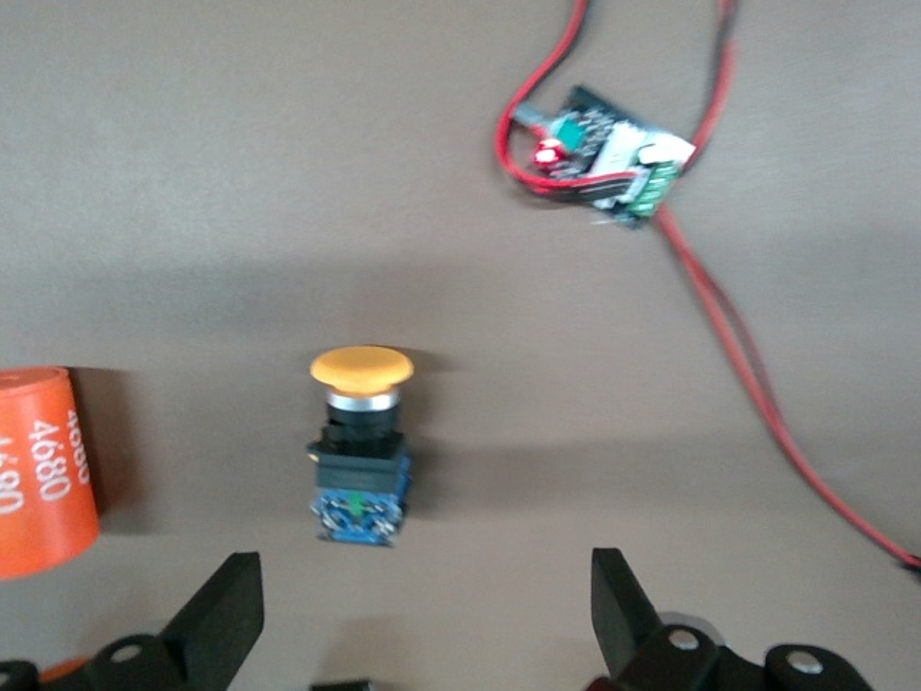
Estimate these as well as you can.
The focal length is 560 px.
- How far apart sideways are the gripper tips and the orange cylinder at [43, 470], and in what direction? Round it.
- Left by 16 cm
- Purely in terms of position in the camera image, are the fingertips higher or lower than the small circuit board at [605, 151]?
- Lower
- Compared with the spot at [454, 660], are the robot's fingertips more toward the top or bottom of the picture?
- Top
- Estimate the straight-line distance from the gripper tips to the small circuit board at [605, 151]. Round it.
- Roughly 16 cm
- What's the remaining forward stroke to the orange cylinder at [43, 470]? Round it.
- Roughly 7 cm
